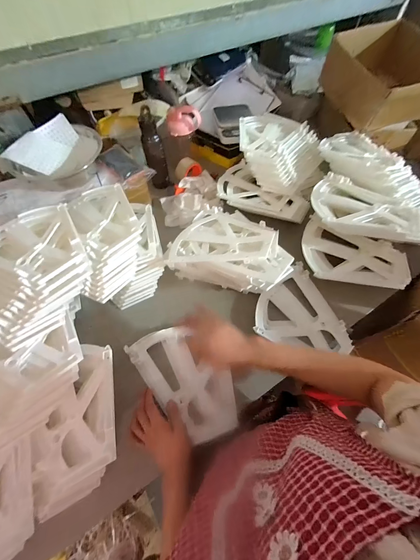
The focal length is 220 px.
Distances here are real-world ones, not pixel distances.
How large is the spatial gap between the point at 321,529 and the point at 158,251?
0.560 m

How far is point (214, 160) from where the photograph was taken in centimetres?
90.2

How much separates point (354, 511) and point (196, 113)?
930mm

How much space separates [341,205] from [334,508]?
2.068 ft

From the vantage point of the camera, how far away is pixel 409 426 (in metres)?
0.258

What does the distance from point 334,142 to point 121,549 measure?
4.997 ft

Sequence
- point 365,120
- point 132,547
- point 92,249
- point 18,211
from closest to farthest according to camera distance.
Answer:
point 92,249 → point 18,211 → point 365,120 → point 132,547

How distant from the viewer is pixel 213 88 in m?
0.859

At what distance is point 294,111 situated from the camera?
3.266ft

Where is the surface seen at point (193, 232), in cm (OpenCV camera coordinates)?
(-4.7, -13.2, 62.2)

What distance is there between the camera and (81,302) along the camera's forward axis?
22.21 inches

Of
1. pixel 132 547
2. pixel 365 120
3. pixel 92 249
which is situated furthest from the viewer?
pixel 132 547

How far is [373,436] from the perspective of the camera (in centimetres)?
27.0

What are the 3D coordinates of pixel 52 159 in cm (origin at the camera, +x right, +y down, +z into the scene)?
(-45.9, -35.0, 64.7)

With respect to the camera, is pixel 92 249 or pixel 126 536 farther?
pixel 126 536

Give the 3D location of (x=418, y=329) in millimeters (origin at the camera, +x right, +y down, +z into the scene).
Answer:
(588, 140, 626)

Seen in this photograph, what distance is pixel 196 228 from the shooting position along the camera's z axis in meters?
0.633

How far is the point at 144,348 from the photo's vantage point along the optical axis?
21.38 inches

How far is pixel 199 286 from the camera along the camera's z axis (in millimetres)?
641

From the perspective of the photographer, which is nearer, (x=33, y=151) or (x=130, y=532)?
(x=33, y=151)

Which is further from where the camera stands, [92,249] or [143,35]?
[143,35]

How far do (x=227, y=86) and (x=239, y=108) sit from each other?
0.358 ft

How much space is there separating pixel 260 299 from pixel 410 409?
35.0 cm
